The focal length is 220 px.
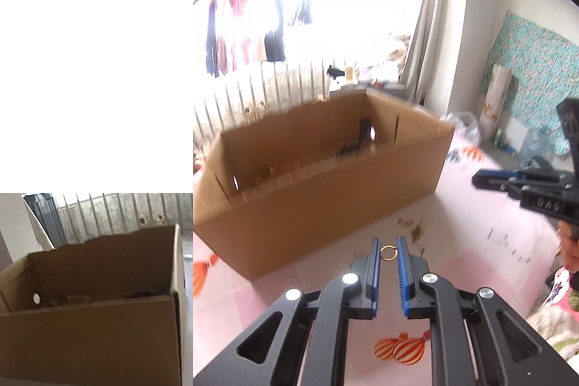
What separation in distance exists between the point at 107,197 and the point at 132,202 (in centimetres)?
26.8

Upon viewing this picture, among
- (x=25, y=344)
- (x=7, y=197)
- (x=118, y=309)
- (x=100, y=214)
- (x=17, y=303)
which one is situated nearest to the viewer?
(x=118, y=309)

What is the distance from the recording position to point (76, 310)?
160mm

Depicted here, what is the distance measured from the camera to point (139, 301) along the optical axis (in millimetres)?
140

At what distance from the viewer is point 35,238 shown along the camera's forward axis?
1345mm

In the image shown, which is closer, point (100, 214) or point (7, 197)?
point (7, 197)

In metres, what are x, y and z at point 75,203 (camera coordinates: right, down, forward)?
(-0.269, -0.985, 2.304)

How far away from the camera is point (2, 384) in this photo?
0.27 meters

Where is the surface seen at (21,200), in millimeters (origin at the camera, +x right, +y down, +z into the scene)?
(-485, -575, 1218)

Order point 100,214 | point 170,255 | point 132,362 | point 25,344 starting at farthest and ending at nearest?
point 100,214
point 170,255
point 25,344
point 132,362

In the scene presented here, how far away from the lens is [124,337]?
16.2cm

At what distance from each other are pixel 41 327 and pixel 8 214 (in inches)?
45.07

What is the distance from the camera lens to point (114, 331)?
16.2 centimetres

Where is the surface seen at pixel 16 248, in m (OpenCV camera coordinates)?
(-0.463, -0.254, 1.170)

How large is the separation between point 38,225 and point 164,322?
1.43 meters

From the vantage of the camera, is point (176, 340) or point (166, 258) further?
point (166, 258)

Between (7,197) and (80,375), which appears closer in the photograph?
(80,375)

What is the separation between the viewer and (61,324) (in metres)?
0.17

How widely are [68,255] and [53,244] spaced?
4.409 feet

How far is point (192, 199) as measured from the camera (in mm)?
1890

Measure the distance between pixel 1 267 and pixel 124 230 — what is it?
149.0 centimetres

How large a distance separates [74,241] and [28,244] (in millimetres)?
1299

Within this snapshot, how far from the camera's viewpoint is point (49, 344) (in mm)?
197
